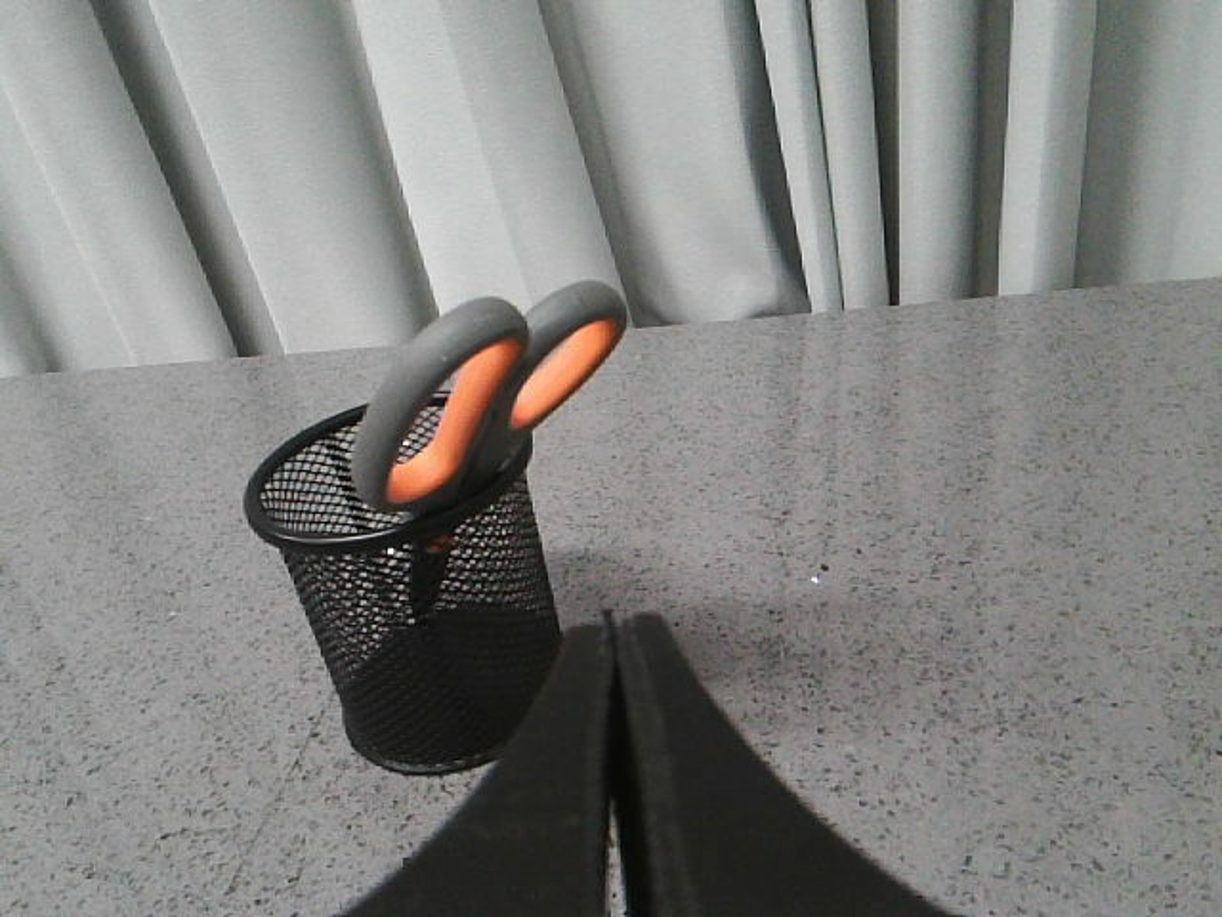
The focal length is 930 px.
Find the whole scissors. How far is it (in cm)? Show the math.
Pixel: (520, 363)
Edge pixels: (365, 501), (570, 284)
Size in pixels = sqrt((570 - 365)^2 + (501 - 284)^2) = 299 px
True size ≈ 7.4 cm
Depth = focal length * true size / size in pixels = 930 * 7.4 / 299 = 23.0 cm
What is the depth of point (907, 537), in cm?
37.1
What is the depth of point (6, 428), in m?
0.598
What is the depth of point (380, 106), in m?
0.573
